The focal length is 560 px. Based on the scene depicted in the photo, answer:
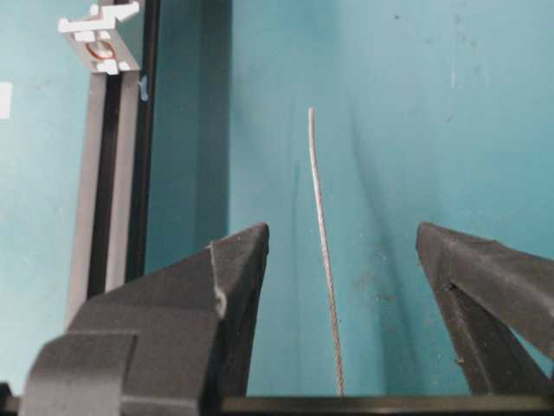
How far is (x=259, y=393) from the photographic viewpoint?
20.9 cm

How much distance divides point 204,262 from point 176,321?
0.029 m

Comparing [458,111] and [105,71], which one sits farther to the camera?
[458,111]

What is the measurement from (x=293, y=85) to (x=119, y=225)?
0.100 meters

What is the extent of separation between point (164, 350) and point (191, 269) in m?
0.030

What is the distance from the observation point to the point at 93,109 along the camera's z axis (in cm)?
20.7

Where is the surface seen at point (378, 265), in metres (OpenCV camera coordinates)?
(0.041, 0.019, 0.218)

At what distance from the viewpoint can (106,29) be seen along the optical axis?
186mm

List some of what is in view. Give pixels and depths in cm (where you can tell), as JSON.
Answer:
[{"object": "wire", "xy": [325, 251]}, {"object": "fitting", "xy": [102, 39], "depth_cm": 19.1}]

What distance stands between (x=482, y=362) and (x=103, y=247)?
0.423 feet

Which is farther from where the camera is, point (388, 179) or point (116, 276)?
point (388, 179)

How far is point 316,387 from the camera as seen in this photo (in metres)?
0.208

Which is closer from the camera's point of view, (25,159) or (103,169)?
(103,169)

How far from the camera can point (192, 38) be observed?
0.256 metres

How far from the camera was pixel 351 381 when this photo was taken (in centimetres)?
20.7

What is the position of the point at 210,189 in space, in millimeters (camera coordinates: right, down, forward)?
(-26, -11, 234)

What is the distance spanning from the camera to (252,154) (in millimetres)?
237

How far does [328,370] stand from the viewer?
0.686 feet
